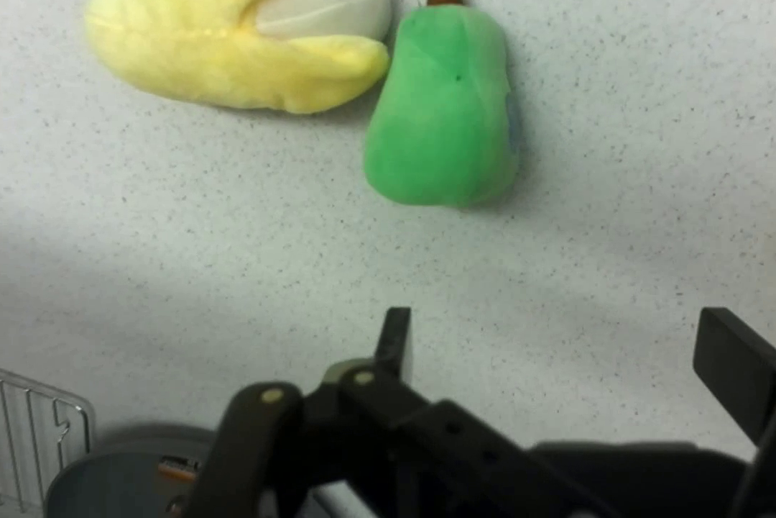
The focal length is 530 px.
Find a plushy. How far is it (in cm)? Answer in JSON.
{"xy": [281, 55], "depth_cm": 20.1}
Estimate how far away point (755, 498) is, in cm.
7.3
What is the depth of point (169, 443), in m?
0.369
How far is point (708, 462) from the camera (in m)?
0.092
